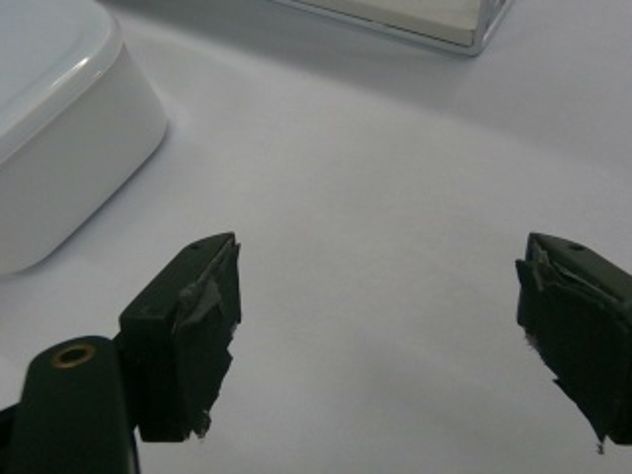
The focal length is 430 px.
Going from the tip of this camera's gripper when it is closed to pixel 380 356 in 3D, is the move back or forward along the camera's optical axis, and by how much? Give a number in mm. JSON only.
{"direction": "forward", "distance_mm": 53}

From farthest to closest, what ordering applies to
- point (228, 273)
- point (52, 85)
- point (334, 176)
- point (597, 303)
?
point (334, 176) → point (52, 85) → point (228, 273) → point (597, 303)

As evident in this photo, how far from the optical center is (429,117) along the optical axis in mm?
213

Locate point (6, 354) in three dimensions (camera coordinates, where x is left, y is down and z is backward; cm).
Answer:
(13.2, 5.0, -19.2)

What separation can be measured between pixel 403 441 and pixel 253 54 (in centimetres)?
22.0

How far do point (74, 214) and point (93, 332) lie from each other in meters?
0.059

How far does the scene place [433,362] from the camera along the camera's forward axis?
16.0 cm

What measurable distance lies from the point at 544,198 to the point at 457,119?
58mm

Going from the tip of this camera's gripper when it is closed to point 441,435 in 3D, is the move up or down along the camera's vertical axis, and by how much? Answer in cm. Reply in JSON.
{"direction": "down", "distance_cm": 6.4}

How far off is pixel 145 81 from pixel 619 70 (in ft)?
0.773

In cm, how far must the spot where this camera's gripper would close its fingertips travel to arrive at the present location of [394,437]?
7.7

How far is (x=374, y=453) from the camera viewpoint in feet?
0.491

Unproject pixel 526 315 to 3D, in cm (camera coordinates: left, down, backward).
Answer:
(-4.5, 1.7, -8.9)

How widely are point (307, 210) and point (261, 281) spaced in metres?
0.039

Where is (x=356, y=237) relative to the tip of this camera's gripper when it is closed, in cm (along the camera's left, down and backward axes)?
(-0.2, -0.6, -7.8)

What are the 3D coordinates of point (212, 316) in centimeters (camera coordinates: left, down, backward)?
(2.0, 1.5, -8.3)

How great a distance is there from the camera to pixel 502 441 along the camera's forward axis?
0.144 metres

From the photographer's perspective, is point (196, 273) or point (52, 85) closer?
point (196, 273)

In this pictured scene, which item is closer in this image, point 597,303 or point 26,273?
point 597,303

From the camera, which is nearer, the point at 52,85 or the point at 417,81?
the point at 52,85

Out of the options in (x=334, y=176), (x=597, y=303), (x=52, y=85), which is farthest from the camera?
(x=334, y=176)

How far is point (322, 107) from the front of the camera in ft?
0.747

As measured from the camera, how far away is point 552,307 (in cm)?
8.1

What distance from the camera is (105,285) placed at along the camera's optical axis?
0.200 metres

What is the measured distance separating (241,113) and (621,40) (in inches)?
8.11

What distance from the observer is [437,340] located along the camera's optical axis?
0.163 meters

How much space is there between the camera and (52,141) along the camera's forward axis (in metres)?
0.179
